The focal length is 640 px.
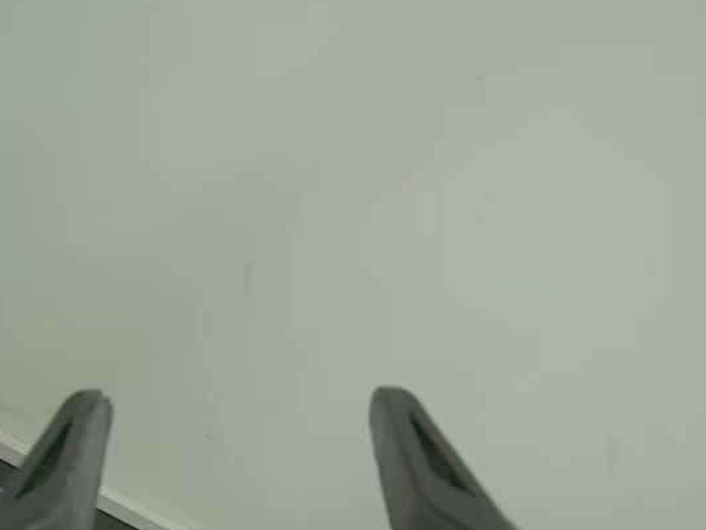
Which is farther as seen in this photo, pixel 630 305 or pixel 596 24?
pixel 630 305

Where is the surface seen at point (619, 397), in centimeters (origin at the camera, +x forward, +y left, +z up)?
(68.6, -26.2, -13.5)

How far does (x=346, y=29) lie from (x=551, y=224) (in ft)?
0.790

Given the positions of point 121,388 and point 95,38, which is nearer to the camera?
point 95,38

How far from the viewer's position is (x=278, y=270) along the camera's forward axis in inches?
23.10

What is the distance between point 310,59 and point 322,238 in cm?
14.6

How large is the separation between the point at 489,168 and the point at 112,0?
1.077 ft

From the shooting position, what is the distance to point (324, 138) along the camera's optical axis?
0.548 metres

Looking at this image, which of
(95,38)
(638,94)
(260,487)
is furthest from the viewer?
(260,487)

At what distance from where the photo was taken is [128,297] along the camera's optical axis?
0.577 m

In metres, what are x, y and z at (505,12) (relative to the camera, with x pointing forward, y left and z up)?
(0.533, -0.109, 0.185)

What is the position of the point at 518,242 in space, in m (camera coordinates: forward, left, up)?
(0.606, -0.141, 0.017)

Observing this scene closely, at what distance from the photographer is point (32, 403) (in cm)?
60.5

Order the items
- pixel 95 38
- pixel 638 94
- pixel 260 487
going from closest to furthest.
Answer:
pixel 95 38, pixel 638 94, pixel 260 487

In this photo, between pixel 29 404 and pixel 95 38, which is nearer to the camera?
pixel 95 38

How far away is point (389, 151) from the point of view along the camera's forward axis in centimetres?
56.0

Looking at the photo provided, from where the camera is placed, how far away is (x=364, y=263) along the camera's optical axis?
0.595 m

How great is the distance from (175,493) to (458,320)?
358 mm

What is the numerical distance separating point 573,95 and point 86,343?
474mm

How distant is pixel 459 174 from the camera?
575 mm

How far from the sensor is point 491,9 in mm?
531

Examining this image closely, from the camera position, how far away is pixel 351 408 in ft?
2.143

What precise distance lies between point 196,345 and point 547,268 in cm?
32.8
